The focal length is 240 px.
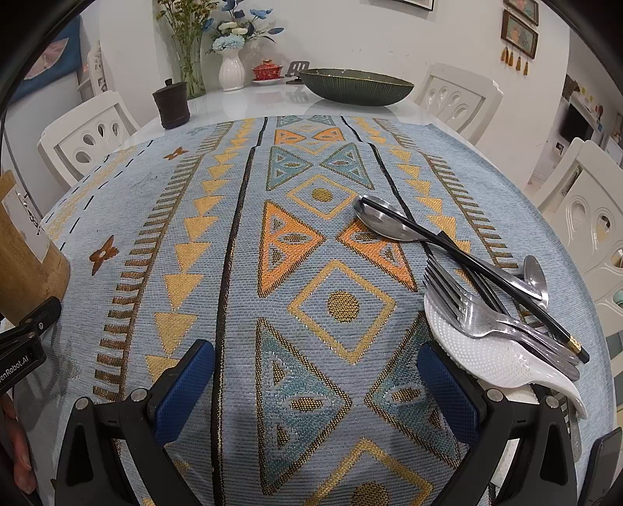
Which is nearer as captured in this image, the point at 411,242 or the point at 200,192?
the point at 411,242

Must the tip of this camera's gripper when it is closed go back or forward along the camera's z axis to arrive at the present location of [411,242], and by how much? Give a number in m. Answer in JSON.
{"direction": "forward", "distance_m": 0.029}

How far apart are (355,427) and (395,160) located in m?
0.25

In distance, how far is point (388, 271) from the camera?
143 millimetres

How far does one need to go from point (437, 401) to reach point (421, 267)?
89mm

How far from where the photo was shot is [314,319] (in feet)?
0.41

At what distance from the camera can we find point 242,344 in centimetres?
11.5

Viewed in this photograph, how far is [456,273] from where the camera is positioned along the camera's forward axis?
5.63 inches

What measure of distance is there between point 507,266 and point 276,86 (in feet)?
2.72

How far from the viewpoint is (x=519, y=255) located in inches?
6.05

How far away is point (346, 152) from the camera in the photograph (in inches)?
9.17

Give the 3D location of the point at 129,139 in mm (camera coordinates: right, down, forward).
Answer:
(-452, -336, 390)

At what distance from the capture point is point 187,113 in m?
0.39

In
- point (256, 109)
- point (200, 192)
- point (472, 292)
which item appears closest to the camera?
point (472, 292)

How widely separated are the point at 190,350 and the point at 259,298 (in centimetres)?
5.0

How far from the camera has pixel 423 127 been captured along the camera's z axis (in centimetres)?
35.5

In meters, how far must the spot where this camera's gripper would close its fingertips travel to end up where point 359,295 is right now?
0.04

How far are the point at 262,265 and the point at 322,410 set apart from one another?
0.295ft

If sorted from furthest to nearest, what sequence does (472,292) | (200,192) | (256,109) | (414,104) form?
(414,104) > (256,109) > (200,192) > (472,292)

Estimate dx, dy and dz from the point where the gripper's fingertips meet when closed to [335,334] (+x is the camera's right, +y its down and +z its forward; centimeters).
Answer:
(1.0, -0.7, -1.0)

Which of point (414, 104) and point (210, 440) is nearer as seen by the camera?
point (210, 440)

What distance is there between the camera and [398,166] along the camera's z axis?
221 millimetres

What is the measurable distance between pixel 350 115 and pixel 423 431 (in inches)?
18.17

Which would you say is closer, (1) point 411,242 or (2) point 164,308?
(2) point 164,308

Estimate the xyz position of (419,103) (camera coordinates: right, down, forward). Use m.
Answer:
(0.376, -0.611, 0.627)

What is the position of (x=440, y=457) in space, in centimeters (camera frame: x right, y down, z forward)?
(6.1, 8.6, 7.8)

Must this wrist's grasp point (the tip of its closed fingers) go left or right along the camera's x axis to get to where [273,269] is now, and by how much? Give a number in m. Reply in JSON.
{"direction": "left", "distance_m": 0.025}
